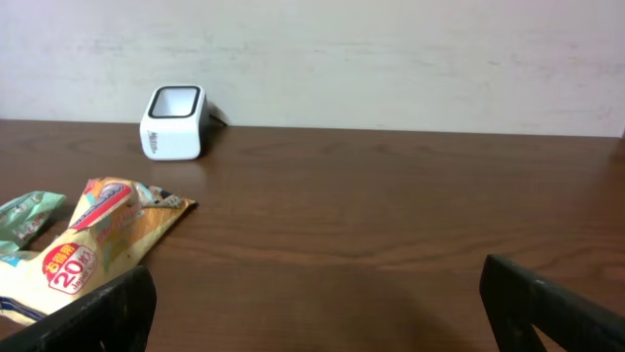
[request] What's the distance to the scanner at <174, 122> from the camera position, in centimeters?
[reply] I'd say 46.5 centimeters.
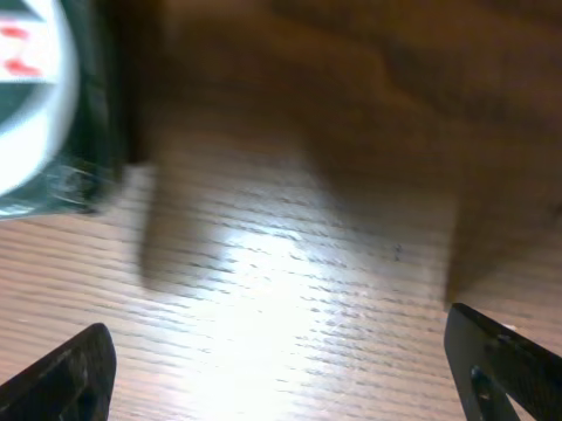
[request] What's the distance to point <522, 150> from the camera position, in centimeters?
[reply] I'd say 8.6 centimeters.
